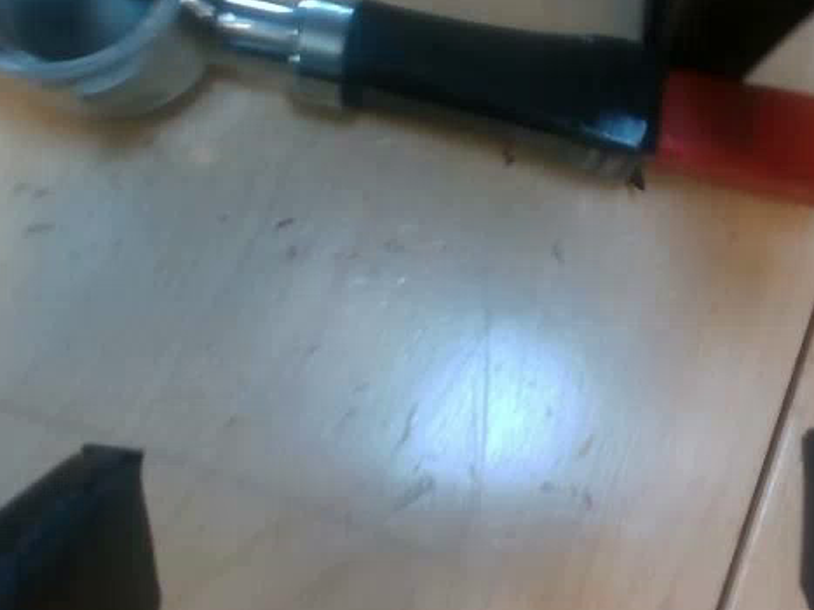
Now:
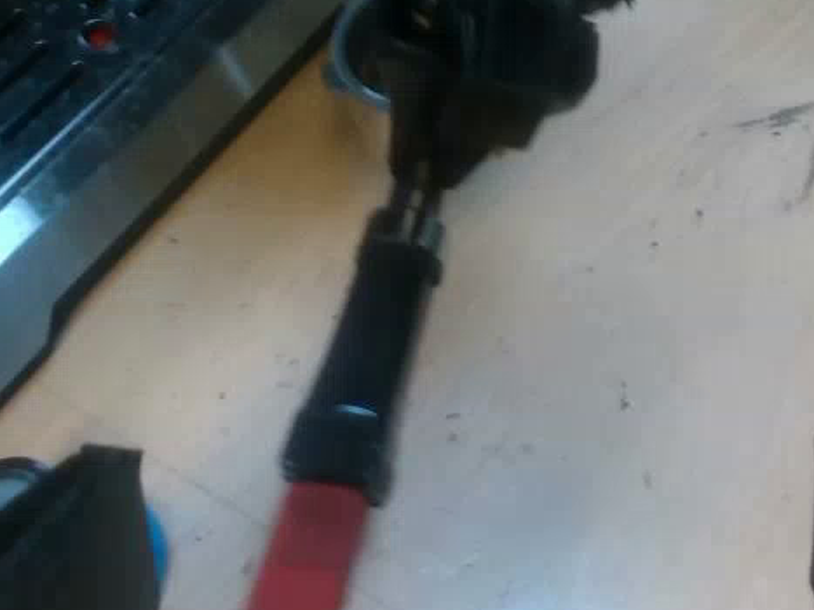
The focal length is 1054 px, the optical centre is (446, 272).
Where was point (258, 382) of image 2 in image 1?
[0, 231]
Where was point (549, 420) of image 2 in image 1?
[412, 196]
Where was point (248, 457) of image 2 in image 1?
[14, 337]
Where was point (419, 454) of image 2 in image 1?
[249, 279]
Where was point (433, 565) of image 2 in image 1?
[300, 419]
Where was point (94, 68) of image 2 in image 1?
out of view
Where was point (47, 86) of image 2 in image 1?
out of view
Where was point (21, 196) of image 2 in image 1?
out of view
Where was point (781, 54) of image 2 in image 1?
out of view
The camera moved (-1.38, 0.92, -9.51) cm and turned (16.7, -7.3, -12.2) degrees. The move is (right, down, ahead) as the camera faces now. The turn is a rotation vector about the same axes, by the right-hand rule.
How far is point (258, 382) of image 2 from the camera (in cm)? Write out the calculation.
In image 1: (0, 231)
Lens distortion: small
Corrected for the turn = (0, 231) rotated by (-16.7, 7.3, 12.2) degrees = (130, 458)
Disparity in x = 130 − 258 = -128 px
Pixels from centre = 130 − 446 = -316 px
Depth = (focal length × move right − pixels from centre × move ahead) ÷ disparity = (1054 × (-1.38) − (-316) × (-9.51)) ÷ (-128) = (-1454.52 − 3005.16) ÷ (-128) = -4459.68 ÷ (-128) = 34.8 cm
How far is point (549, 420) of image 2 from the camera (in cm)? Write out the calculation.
In image 1: (412, 196)
Lens distortion: small
Corrected for the turn = (412, 196) rotated by (-16.7, 7.3, 12.2) degrees = (531, 515)
Disparity in y = 515 − 420 = 95 px
Pixels from centre = 515 − 272 = 243 px
Depth = (focal length × move down − pixels from centre × move ahead) ÷ disparity = (1054 × 0.92 − 243 × (-9.51)) ÷ 95 = (969.68 − (-2310.93)) ÷ 95 = 3280.61 ÷ 95 = 34.5 cm
